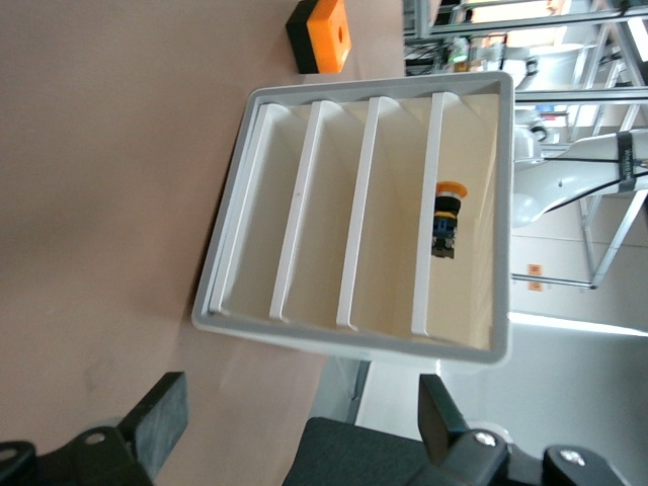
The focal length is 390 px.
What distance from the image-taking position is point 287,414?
0.675 metres

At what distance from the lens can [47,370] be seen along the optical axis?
0.267 m

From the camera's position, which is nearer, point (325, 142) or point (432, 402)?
point (432, 402)

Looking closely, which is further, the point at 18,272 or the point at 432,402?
the point at 18,272

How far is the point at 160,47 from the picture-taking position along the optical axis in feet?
1.097

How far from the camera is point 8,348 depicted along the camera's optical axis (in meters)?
0.243

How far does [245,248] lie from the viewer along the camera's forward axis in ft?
1.436

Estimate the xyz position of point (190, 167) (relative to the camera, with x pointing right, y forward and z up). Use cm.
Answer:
(-13.4, 38.5, 7.8)

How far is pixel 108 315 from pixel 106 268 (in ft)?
0.125

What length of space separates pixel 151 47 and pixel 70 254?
183 mm

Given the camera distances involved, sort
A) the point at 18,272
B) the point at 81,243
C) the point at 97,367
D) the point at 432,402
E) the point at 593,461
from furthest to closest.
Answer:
the point at 97,367, the point at 81,243, the point at 18,272, the point at 432,402, the point at 593,461

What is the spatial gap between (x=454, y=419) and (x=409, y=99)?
380mm

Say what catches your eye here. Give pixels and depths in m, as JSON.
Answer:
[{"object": "yellow-orange cap", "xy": [446, 218], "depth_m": 0.405}]

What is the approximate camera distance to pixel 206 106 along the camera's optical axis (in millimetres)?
398

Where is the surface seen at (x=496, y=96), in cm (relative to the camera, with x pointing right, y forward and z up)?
(17.5, 40.2, 15.6)

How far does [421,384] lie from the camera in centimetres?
14.6

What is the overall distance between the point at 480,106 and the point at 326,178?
0.186 m

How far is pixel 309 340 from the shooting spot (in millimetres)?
352
